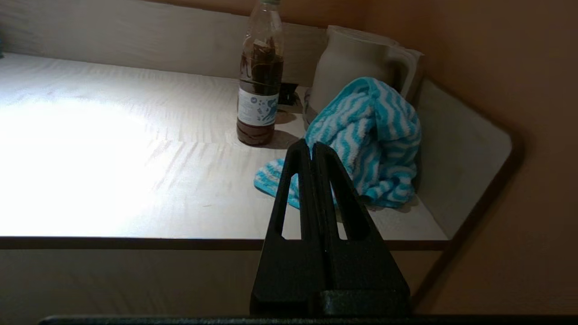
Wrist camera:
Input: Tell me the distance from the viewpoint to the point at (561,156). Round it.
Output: ~28cm
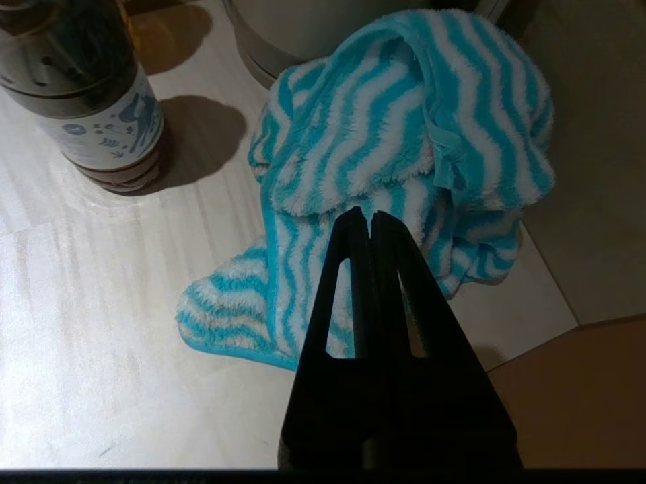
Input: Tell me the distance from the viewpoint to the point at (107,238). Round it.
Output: ~30cm
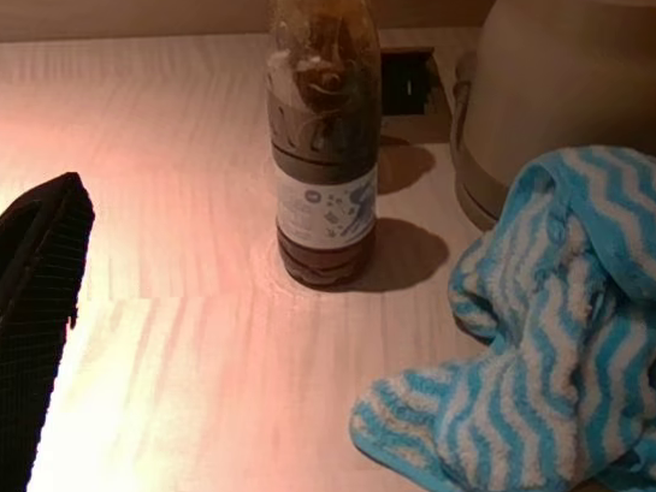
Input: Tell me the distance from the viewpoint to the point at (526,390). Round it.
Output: ~38cm
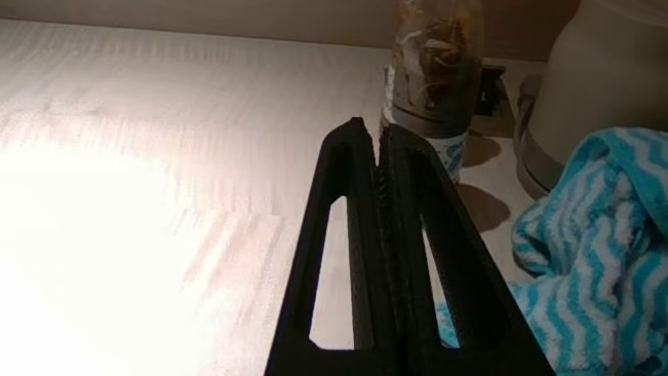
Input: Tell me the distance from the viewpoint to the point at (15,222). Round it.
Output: ~55cm
